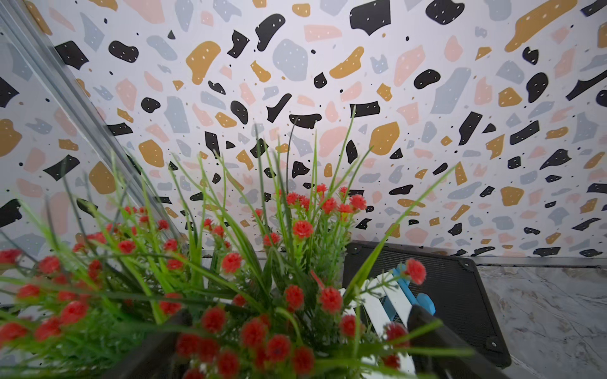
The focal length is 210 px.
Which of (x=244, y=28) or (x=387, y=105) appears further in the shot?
(x=387, y=105)

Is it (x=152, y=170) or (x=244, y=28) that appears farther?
(x=152, y=170)

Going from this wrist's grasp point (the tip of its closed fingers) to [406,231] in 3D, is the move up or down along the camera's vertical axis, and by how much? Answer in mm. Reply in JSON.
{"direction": "down", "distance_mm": 35}

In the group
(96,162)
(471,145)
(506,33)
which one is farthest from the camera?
(96,162)

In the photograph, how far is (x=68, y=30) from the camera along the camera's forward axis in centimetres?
34.6

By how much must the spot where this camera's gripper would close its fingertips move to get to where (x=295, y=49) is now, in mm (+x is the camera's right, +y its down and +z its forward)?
(-7, -272, 247)

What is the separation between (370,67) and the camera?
1.137 ft

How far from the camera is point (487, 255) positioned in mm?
572

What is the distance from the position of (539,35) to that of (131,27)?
608 mm

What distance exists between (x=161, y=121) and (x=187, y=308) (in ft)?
1.509

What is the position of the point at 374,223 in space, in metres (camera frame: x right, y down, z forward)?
(0.192, 0.066, 0.548)

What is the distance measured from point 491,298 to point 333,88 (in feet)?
1.859

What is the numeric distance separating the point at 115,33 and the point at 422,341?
0.529 meters

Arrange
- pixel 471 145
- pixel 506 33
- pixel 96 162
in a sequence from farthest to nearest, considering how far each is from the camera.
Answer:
pixel 96 162 > pixel 471 145 > pixel 506 33

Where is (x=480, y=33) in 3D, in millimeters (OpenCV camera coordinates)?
(260, -219, 306)

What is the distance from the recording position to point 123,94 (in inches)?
16.00

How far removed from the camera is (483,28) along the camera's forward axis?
11.89 inches

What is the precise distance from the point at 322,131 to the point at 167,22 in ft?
0.981

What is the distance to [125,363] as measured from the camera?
0.061 meters

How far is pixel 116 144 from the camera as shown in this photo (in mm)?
468

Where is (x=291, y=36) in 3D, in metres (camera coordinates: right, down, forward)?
(-0.014, -0.234, 0.332)

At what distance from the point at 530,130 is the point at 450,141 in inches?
4.89

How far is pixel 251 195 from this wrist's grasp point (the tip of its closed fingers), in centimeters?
45.5

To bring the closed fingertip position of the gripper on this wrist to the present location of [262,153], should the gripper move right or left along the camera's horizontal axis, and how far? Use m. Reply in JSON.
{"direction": "left", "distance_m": 0.081}

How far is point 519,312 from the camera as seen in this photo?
46.5 cm

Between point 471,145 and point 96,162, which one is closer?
point 471,145

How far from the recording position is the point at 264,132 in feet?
1.413
